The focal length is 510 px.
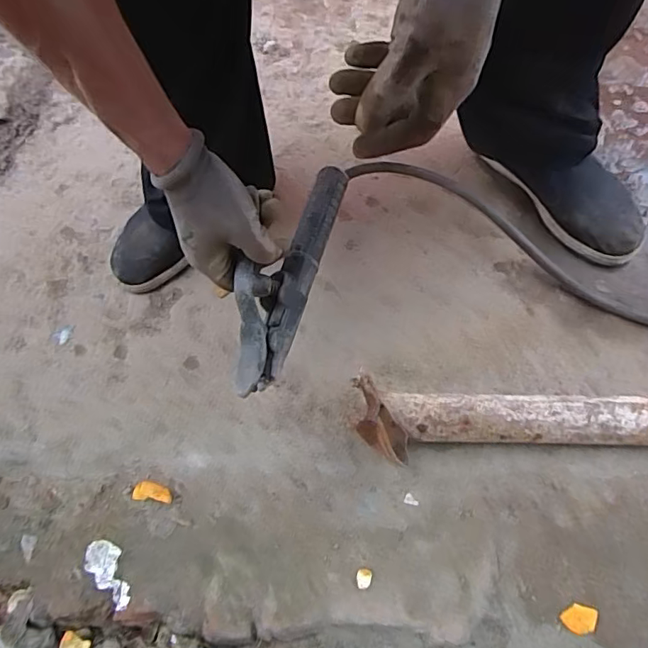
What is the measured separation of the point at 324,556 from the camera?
0.51 meters

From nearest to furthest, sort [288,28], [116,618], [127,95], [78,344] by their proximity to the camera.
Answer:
[127,95] → [116,618] → [78,344] → [288,28]

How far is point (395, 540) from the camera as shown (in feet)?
1.65

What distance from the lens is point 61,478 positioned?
0.57 meters

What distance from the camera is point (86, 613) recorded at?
0.50 m

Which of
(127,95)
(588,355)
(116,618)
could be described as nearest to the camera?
(127,95)

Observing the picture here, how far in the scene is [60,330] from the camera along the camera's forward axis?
651 millimetres

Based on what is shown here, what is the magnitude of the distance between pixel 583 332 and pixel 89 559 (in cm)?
58.9

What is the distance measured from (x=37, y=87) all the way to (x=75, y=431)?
2.042 feet

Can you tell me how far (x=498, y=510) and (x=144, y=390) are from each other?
0.41 m

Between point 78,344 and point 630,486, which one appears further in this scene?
point 78,344

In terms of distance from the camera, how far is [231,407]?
1.894 feet

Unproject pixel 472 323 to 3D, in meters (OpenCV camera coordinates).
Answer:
(0.175, 0.000, 0.596)

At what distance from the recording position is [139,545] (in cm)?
52.6

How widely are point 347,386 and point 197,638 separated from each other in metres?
0.29

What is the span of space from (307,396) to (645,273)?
430 millimetres

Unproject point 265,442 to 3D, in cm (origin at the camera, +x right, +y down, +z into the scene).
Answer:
(-6.4, 13.1, 55.8)

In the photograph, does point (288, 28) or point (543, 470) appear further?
point (288, 28)

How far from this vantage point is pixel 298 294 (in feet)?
1.65

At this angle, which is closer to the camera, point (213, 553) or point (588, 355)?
point (213, 553)

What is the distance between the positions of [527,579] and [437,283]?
332mm

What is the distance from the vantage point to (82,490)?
0.56 meters

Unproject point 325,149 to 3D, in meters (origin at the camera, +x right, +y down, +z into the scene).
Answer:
(0.003, -0.250, 0.727)
